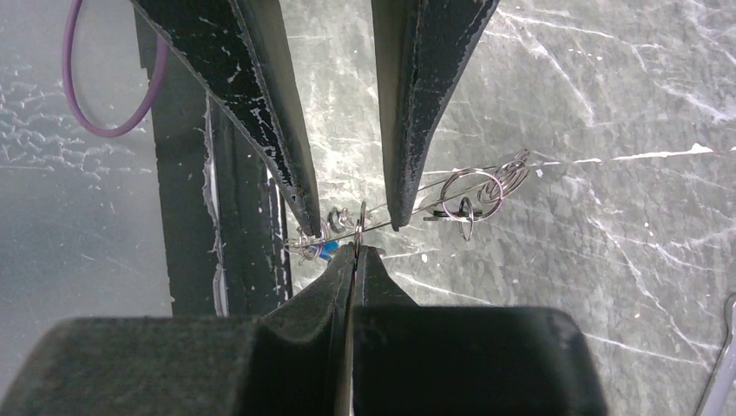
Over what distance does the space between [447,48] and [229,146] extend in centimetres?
33.3

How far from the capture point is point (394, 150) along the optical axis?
0.099m

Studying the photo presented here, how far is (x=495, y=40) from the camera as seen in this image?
1.209ft

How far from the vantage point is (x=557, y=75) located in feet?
1.215

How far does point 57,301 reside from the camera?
371mm

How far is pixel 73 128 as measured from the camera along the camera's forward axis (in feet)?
1.196

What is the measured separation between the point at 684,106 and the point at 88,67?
59.0 cm

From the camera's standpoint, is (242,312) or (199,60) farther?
(242,312)

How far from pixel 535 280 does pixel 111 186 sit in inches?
16.95

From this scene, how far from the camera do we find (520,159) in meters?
0.373

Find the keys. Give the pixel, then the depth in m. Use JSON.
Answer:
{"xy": [321, 251], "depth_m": 0.374}

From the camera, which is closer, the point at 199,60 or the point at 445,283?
the point at 199,60

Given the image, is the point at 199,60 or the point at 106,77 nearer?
the point at 199,60

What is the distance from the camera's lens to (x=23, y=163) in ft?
1.200

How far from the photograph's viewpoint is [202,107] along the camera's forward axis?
0.364m

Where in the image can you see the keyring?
[361,219]

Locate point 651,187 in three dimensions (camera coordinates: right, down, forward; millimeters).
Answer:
(279, -19, 376)

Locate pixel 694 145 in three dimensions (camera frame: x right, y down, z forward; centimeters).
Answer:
(32.2, -6.2, 37.4)

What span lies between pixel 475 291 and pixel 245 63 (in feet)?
1.148
